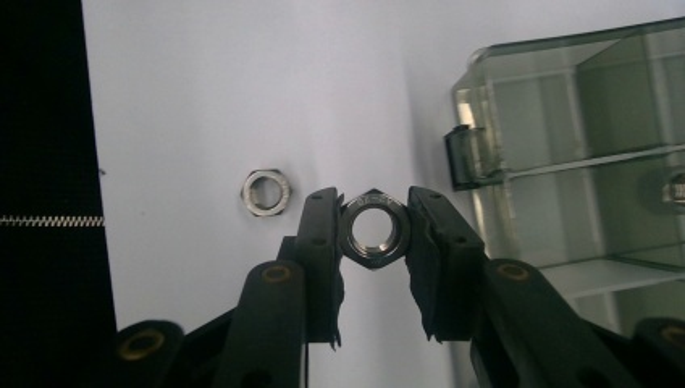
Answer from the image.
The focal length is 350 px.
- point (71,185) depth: 0.19 m
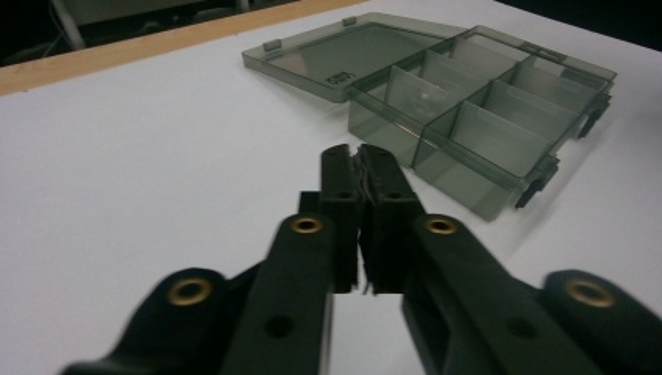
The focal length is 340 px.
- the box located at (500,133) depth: 0.23 m
